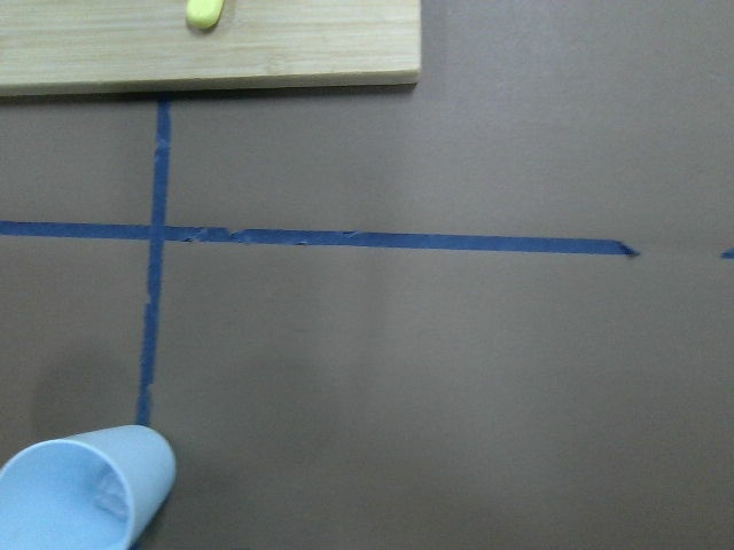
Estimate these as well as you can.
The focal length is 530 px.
camera to pixel (8,355) distance pls
(Unit: mm) No need to be exact. Leave out the unit.
356
In this picture, how far from the camera is pixel (546,445)? (Unit: mm) No need to be exact. Leave out the unit.
344
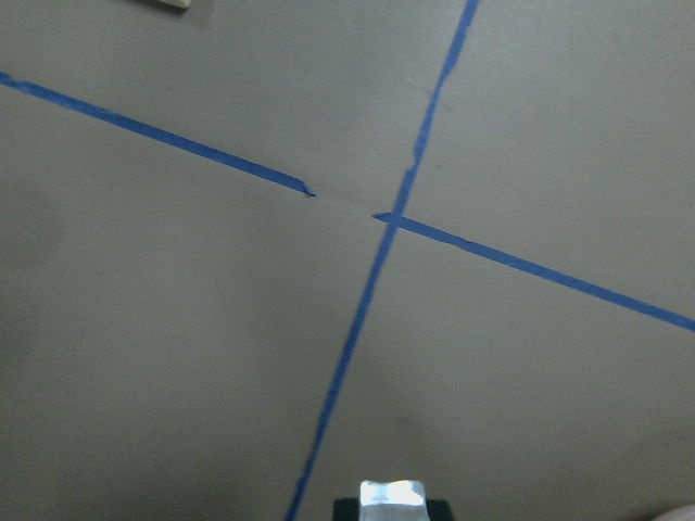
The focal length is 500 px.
camera to pixel (458,105) distance pls
(Unit: mm) No need to be exact. Leave out the unit.
436
In this picture, how far from the camera is pixel (111,396)? (Unit: mm) No need to be exact. Leave out the unit.
447
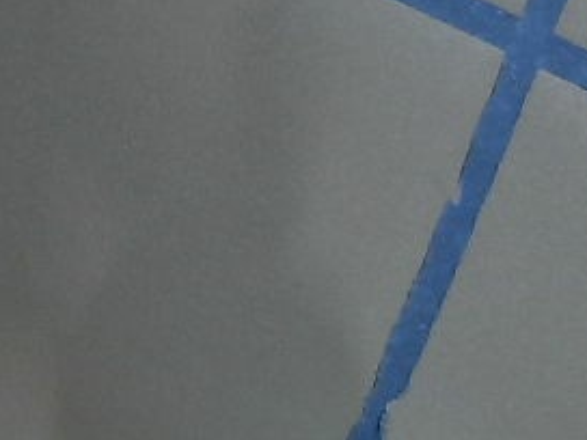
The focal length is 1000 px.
camera to pixel (376,298) distance pls
(Unit: mm) No need to be exact. Leave out the unit.
261
In this picture, how far from the camera is pixel (568,100)? (Unit: mm) No need to be exact. Leave out the unit.
271
